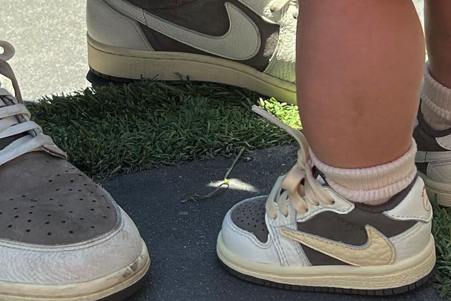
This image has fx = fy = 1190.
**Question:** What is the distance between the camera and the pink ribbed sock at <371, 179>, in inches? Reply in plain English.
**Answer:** The pink ribbed sock at <371, 179> lies at roughly 30.9in from the camera.

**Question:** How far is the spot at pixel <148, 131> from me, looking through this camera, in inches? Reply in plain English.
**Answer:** Seen from the camera, the spot at pixel <148, 131> lies at a depth of 41.0in.

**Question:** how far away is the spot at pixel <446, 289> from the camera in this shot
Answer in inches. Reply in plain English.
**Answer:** From the lens, the spot at pixel <446, 289> is about 32.0in away.

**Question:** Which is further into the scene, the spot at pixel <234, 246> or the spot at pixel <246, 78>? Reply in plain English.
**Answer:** Between the spot at pixel <246, 78> and the spot at pixel <234, 246>, the one that lies farther from the camera is the spot at pixel <246, 78>.

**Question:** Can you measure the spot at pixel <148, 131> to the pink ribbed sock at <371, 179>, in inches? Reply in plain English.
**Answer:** The segment joining the spot at pixel <148, 131> and the pink ribbed sock at <371, 179> has a length of 11.6in.

